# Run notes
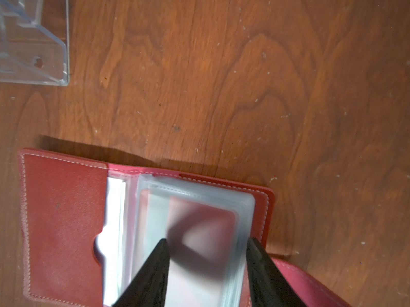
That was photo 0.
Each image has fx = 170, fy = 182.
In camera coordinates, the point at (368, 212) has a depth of 10.0 cm.
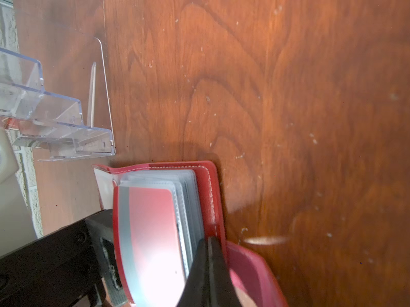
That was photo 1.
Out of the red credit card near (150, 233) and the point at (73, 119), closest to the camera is the red credit card near (150, 233).
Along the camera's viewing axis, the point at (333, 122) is 6.0 cm out.
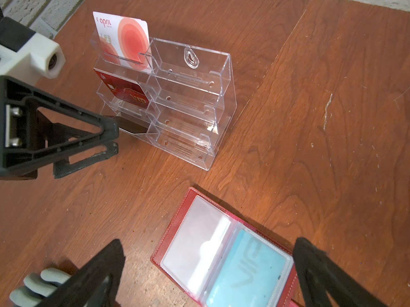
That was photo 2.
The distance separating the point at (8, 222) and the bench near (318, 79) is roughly 56.8 cm.
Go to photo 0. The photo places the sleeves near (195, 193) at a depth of 9.3 cm.
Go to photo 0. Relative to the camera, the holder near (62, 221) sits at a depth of 11.2 cm.
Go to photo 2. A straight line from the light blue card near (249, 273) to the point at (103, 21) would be 34.1 cm long.
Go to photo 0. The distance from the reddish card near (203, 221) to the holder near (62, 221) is 9.2 cm.
